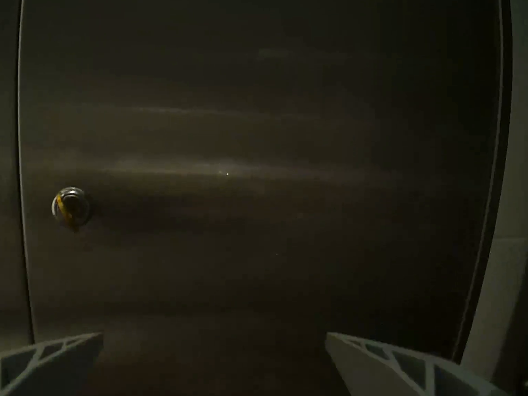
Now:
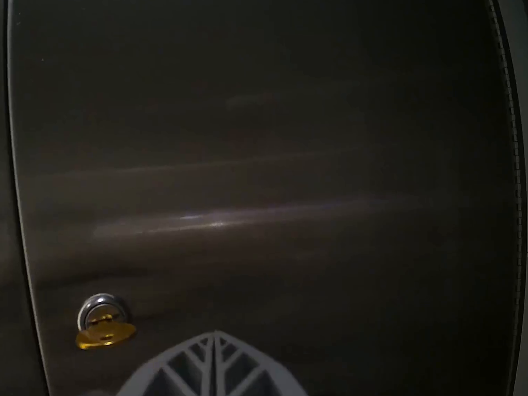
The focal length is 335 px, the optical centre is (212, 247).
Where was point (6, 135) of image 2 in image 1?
[16, 62]
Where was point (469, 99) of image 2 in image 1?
[447, 80]
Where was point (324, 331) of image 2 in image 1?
[255, 258]
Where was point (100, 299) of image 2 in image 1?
[72, 191]
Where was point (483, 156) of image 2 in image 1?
[453, 137]
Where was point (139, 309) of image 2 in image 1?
[100, 207]
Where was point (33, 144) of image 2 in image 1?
[35, 71]
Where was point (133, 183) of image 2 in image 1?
[107, 109]
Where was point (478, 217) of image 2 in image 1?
[435, 192]
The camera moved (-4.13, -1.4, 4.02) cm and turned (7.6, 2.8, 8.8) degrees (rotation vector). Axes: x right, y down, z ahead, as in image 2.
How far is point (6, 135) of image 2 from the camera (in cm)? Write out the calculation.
Match in image 1: (16, 62)
Lens distortion: too large to triangulate
Depth ≈ 11.8 cm
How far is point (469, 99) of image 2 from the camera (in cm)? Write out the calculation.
Match in image 1: (447, 80)
Lens distortion: too large to triangulate
Depth ≈ 23.0 cm
